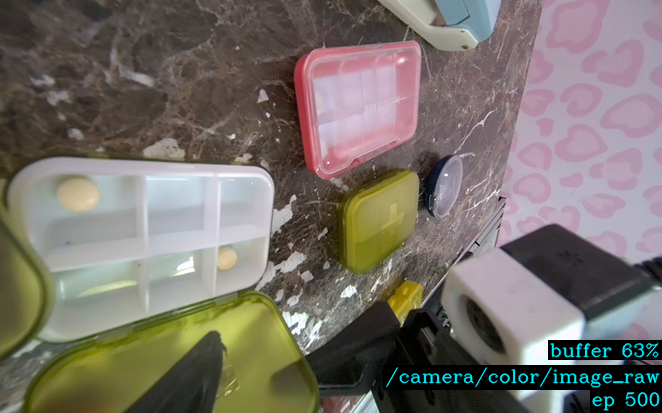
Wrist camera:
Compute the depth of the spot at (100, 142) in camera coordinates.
Approx. 9.5 centimetres
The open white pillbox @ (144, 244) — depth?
Approx. 11.0 centimetres
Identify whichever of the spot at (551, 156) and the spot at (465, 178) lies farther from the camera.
The spot at (551, 156)
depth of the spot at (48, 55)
Approx. 8.0 centimetres
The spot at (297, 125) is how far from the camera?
Approx. 15.4 centimetres
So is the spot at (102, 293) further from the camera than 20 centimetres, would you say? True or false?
False
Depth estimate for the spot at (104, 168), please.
Approx. 9.3 centimetres
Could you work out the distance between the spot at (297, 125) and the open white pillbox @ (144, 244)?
Approx. 9.9 centimetres
